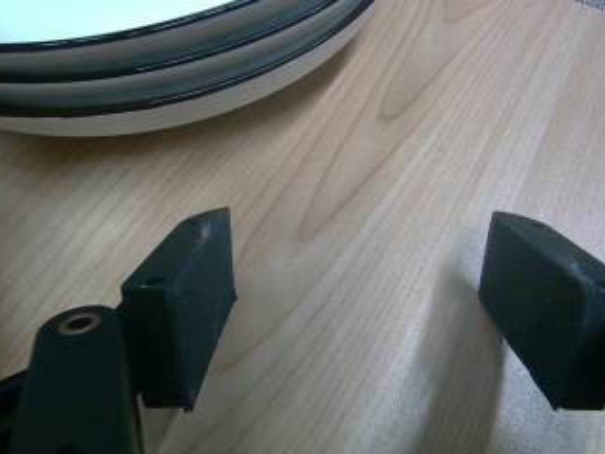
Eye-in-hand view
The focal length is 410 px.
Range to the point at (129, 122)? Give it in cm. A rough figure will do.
Approximately 10 cm
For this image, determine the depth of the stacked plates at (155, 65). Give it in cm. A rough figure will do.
Approximately 9 cm
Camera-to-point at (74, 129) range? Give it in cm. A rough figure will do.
Approximately 10 cm
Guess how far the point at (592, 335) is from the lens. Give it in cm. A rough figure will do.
Approximately 6 cm
